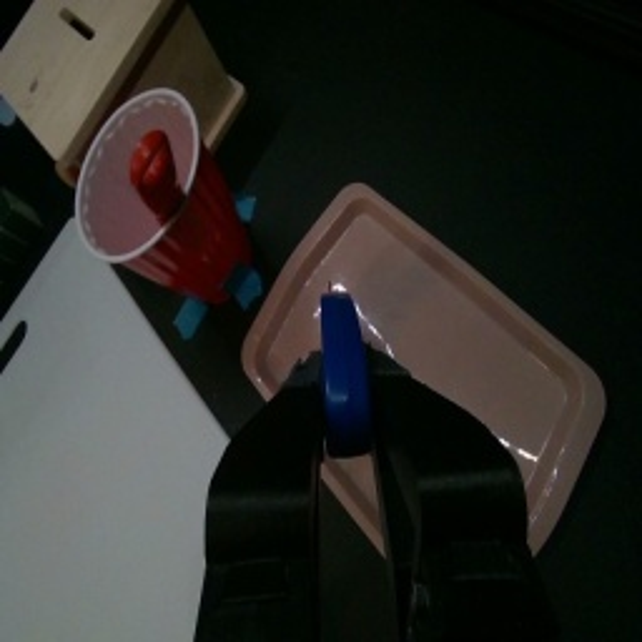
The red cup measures 0.100 m across.
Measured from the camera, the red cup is 0.281 m away.
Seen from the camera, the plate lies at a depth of 0.258 m.
